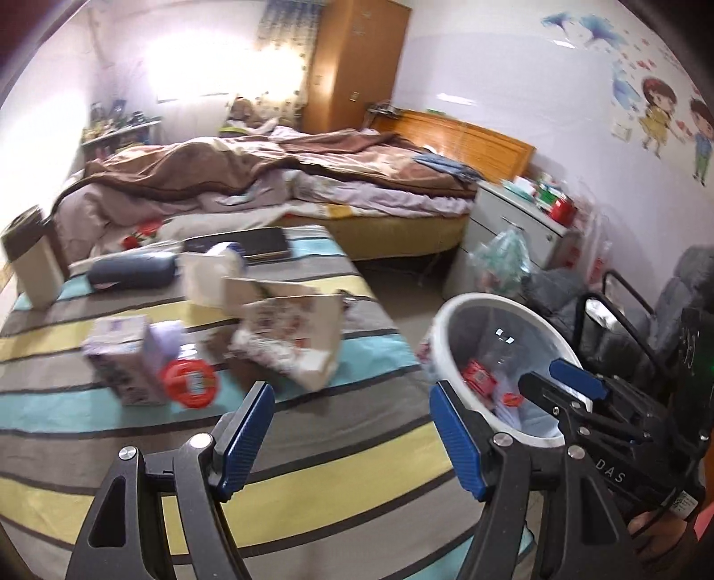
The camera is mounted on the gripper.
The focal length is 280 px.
Q1. Say whether pixel 458,452 is located less than 0.1 m from the camera that shot this.
A: Yes
B: No
A1. A

Q2. From the camera, how far is pixel 346,139?
A: 2.474 m
B: 1.514 m
C: 4.040 m
D: 6.599 m
A2. B

Q3. Which is nearer to us in this shot, pixel 310,446 or pixel 456,420?
A: pixel 310,446
B: pixel 456,420
A3. B

Q4. At what distance from the camera does pixel 460,122 appear?
A: 1.252 m
B: 0.589 m
A4. A

Q5. distance from pixel 346,139 to pixel 460,122?
A: 0.470 m
B: 0.728 m
A5. B

